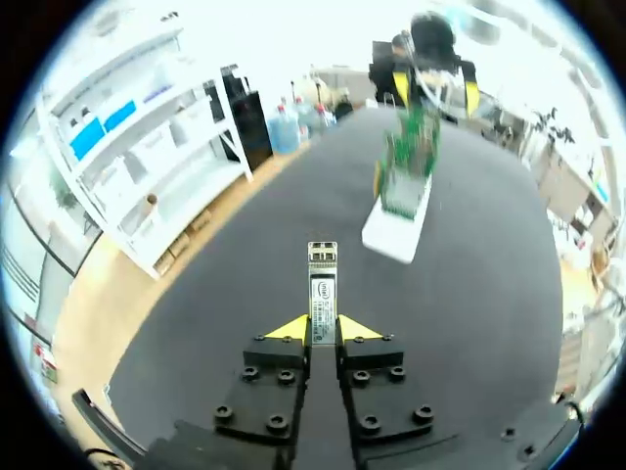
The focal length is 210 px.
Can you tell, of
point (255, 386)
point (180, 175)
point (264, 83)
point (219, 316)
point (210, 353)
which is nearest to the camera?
point (255, 386)

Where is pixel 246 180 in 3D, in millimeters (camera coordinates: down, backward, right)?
(-522, -1690, -671)

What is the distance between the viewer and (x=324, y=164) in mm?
425

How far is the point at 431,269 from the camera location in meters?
0.261

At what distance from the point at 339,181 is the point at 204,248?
27.4 centimetres

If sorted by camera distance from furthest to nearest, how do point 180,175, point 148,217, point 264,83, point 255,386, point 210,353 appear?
point 264,83
point 180,175
point 148,217
point 210,353
point 255,386

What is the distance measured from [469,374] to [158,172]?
1.491 metres

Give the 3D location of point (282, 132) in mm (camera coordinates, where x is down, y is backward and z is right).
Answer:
(-1004, -1726, -380)

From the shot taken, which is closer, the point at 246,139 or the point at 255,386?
the point at 255,386

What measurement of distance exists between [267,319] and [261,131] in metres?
1.817

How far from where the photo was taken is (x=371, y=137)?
0.495 metres

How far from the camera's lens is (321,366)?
0.651 ft

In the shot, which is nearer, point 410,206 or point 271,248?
point 410,206

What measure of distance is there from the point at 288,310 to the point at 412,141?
9.57 inches

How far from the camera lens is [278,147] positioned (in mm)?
1867

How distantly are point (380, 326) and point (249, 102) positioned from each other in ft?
5.944

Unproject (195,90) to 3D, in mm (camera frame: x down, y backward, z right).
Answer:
(-1238, -1123, -1060)

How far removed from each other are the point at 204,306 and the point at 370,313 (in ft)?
0.735

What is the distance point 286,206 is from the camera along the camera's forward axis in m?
0.352

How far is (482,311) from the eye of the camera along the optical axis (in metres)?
0.211

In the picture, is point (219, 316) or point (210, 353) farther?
point (219, 316)

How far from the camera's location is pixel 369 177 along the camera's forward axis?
389 millimetres

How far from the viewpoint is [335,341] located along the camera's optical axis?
101mm
